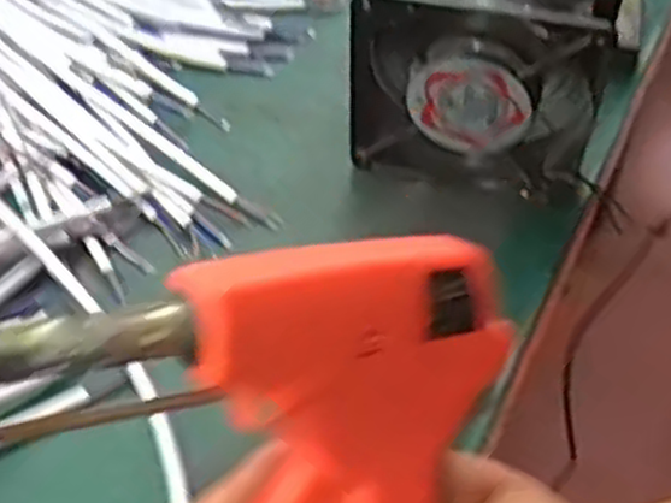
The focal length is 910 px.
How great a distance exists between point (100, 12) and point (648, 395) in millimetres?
1125

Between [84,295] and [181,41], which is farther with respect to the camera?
[181,41]

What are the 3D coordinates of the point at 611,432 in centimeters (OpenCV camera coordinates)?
(43.4, 28.5, 144.6)

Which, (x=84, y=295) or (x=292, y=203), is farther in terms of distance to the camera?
(x=292, y=203)

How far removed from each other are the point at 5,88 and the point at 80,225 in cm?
9.6

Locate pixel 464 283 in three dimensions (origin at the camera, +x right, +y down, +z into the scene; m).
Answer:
(0.034, 0.008, 0.239)

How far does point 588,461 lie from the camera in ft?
4.818

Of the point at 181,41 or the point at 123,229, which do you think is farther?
the point at 181,41

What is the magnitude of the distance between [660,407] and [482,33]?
1132 millimetres

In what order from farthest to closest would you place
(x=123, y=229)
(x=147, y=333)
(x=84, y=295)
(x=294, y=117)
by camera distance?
(x=294, y=117) > (x=123, y=229) > (x=84, y=295) > (x=147, y=333)

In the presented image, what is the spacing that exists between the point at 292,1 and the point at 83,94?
0.156 metres

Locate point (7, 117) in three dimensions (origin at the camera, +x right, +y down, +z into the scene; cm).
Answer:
(-18.1, -7.4, 49.3)

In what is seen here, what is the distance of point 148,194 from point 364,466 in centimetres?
28.3

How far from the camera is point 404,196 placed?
1.619 feet

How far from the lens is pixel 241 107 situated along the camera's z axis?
1.757 ft

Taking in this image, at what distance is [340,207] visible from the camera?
1.625ft

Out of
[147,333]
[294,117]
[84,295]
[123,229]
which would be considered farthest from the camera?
[294,117]

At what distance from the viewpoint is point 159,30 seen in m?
0.562

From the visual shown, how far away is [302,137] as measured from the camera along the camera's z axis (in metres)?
0.521

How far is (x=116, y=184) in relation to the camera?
0.480 metres

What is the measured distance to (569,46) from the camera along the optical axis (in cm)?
41.0

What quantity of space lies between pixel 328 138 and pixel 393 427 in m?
0.303

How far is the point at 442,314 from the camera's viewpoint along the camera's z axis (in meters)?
0.237
